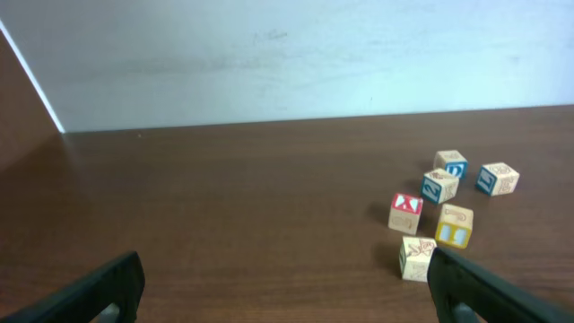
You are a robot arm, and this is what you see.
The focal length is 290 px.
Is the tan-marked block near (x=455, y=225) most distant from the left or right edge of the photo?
left
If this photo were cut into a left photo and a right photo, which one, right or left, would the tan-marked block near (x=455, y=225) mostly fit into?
right
